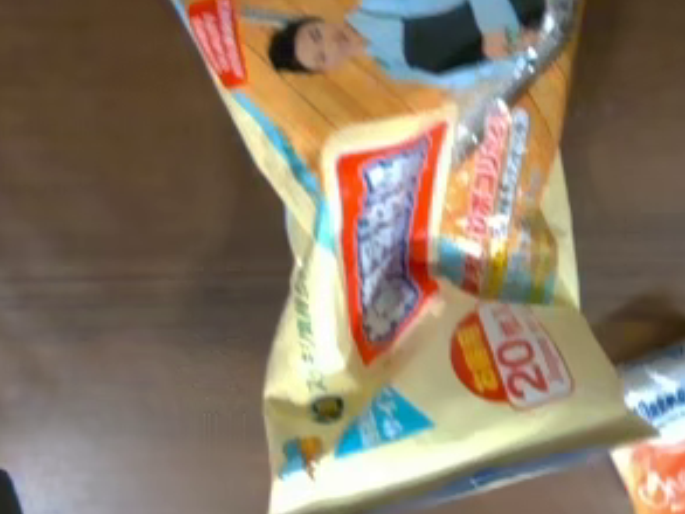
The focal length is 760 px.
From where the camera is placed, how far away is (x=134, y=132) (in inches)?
11.38

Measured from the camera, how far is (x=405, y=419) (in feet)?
0.80

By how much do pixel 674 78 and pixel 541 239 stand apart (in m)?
0.07

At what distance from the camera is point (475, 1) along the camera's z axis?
0.726 ft

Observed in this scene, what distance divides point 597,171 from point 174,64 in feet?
0.52

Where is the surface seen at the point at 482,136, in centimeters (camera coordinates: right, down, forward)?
(4.6, -3.9, 24.5)

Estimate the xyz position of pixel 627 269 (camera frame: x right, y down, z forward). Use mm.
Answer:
(108, 5, 281)

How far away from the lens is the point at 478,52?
8.69 inches

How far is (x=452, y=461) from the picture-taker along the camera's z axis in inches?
9.43

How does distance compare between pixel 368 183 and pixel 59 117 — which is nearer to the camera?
pixel 368 183

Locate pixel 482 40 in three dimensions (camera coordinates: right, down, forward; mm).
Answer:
(42, -64, 220)

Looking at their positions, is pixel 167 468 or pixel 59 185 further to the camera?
pixel 167 468

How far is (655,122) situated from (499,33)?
7.9 cm

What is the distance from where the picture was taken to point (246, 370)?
31.7 centimetres

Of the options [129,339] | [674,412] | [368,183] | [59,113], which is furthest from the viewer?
[129,339]

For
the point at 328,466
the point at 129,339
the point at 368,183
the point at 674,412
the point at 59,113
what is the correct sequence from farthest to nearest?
the point at 129,339, the point at 59,113, the point at 674,412, the point at 328,466, the point at 368,183

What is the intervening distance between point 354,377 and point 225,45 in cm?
11.4

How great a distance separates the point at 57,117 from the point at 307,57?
11.7 cm

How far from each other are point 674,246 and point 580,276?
0.119ft

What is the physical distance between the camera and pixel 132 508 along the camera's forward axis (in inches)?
13.73

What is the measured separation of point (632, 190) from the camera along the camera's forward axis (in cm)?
27.0

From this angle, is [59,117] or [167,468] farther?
[167,468]

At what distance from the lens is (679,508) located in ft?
0.93
